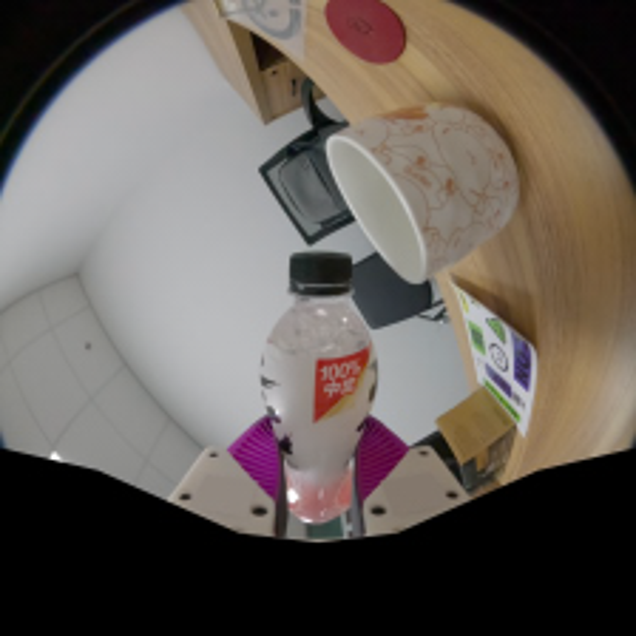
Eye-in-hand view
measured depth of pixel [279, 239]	132.0 centimetres
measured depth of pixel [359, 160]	12.7 centimetres
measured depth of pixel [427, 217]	7.9 centimetres
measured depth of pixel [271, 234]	130.7 centimetres
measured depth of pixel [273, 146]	112.5 centimetres
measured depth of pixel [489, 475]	29.3 centimetres
